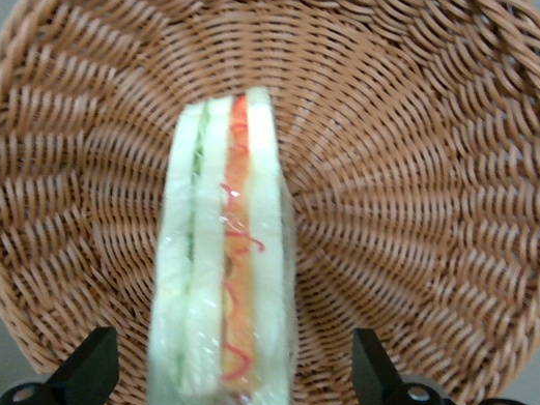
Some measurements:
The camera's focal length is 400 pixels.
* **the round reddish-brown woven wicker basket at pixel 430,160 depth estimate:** 0.218 m
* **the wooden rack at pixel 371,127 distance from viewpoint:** can't see any wooden rack
